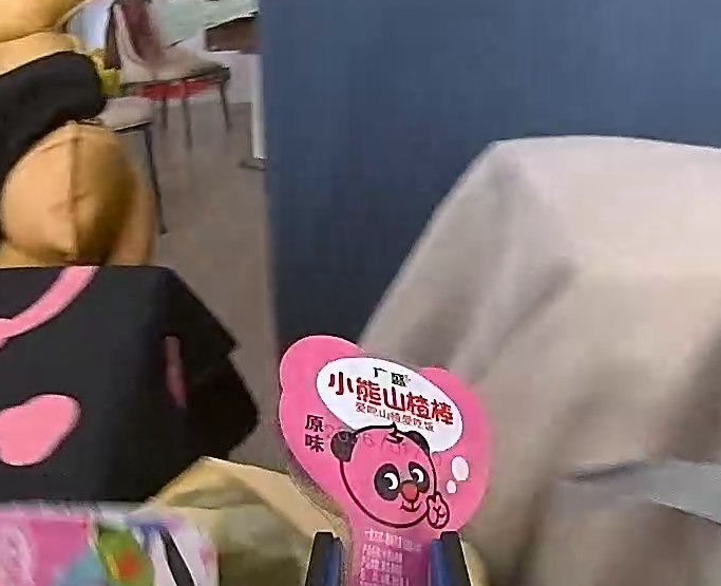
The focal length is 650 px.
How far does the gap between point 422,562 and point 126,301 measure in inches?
19.10

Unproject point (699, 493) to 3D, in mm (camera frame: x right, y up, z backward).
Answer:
(99, -56, -165)

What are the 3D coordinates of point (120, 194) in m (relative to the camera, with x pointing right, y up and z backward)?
(-0.267, 0.116, -0.694)

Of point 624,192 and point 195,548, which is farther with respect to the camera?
point 624,192

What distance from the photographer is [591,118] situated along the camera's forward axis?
1.460 feet

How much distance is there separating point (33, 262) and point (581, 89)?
572 millimetres

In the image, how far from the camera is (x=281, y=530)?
29.1cm

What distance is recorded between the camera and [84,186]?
2.109 ft

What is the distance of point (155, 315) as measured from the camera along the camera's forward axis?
1.773 ft

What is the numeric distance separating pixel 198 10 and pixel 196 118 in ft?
5.47

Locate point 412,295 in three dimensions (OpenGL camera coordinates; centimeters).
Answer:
(3.9, -0.1, -49.2)

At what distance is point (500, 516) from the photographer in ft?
0.89

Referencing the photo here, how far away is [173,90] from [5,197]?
3432mm

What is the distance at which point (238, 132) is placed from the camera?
376.8cm

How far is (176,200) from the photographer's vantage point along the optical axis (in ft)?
8.84

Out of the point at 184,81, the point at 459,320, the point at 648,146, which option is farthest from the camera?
the point at 184,81

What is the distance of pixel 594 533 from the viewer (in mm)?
246

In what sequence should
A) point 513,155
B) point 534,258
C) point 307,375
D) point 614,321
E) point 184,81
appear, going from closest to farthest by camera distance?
point 307,375 < point 614,321 < point 534,258 < point 513,155 < point 184,81

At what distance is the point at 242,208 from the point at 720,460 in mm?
2516

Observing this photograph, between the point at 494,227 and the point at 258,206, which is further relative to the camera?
the point at 258,206

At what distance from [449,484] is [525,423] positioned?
0.413ft

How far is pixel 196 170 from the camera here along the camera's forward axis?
3.12 m

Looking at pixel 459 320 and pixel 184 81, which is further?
pixel 184 81
